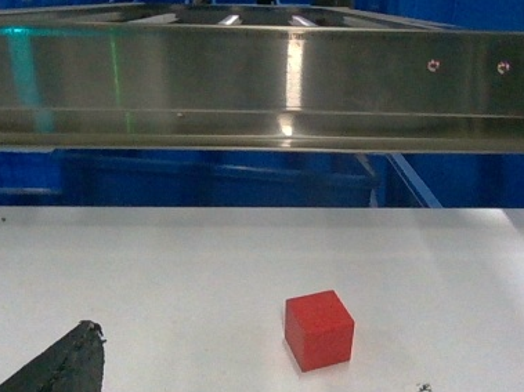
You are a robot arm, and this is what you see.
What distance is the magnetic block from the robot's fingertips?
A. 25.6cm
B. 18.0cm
A. 25.6cm

